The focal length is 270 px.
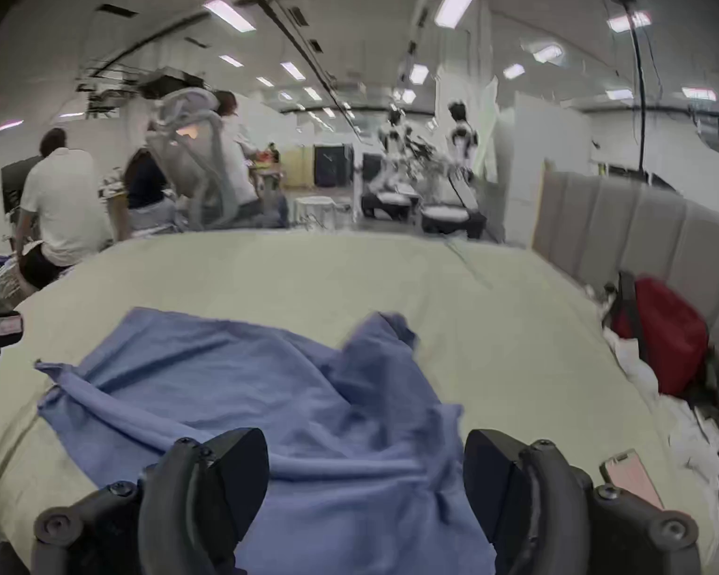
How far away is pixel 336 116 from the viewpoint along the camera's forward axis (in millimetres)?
6271

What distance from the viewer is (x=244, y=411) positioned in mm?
257

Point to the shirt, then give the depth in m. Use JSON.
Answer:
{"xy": [309, 438], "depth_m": 0.223}

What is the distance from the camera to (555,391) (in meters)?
0.29

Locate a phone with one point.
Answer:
(631,477)

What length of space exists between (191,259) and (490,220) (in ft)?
10.80

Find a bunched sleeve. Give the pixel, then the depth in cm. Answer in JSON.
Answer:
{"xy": [380, 341], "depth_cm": 29.3}

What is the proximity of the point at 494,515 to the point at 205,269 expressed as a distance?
75.8 centimetres

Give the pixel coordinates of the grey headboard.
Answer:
[699,253]

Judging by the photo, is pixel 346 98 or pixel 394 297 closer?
pixel 394 297

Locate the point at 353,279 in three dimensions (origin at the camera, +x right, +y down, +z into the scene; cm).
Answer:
(-1.3, -1.8, 59.8)

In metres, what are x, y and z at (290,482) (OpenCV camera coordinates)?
(-0.062, 0.169, 0.187)

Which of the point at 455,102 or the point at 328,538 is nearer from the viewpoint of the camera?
the point at 328,538

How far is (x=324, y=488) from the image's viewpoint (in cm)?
18.1

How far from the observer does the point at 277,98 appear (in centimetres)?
606.4

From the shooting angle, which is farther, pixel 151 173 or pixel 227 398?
pixel 151 173

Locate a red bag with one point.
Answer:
(663, 341)

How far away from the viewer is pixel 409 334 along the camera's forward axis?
1.229 feet

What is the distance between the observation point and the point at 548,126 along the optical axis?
2.03m

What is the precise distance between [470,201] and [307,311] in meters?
2.76

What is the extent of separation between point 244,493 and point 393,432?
178 millimetres

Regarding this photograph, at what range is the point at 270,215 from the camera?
150.1 centimetres
